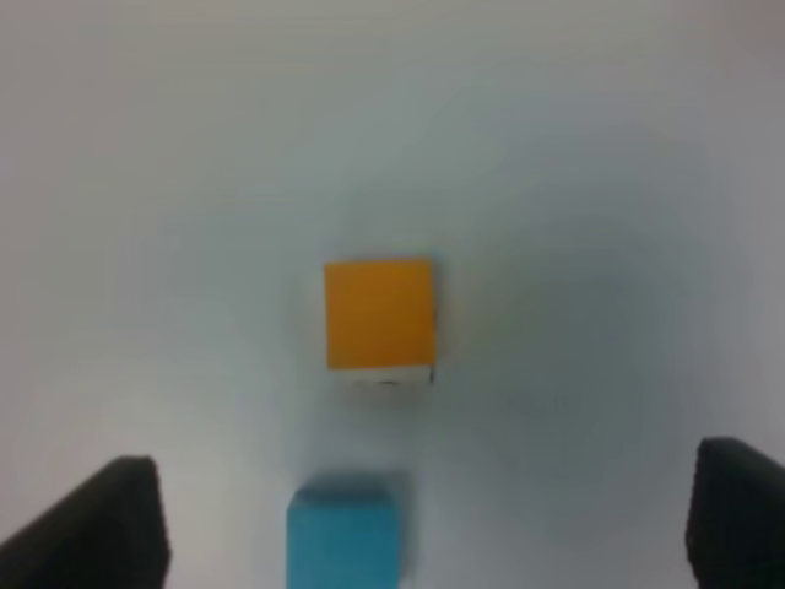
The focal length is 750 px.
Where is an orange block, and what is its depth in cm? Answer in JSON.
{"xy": [378, 314], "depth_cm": 27.6}
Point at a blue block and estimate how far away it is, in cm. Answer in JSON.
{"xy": [344, 540], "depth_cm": 26.8}
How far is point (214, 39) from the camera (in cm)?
33.0
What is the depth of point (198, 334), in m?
0.309
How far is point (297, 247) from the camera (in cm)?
31.8
